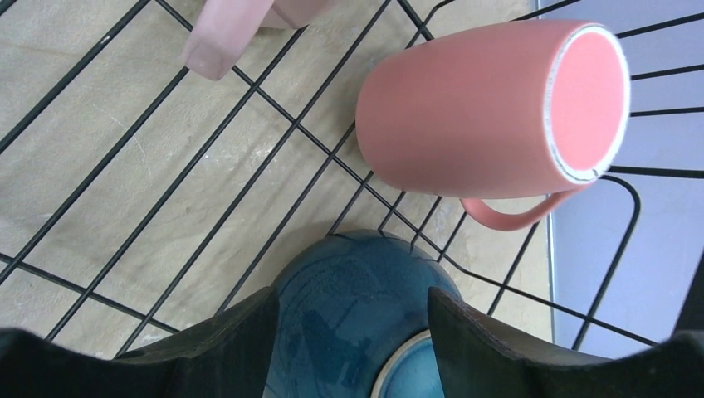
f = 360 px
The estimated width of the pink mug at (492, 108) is 11.9 centimetres.
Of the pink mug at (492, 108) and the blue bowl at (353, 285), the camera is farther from the blue bowl.
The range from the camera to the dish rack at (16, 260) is 13.6 centimetres.
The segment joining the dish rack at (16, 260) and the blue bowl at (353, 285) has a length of 13.2 centimetres.
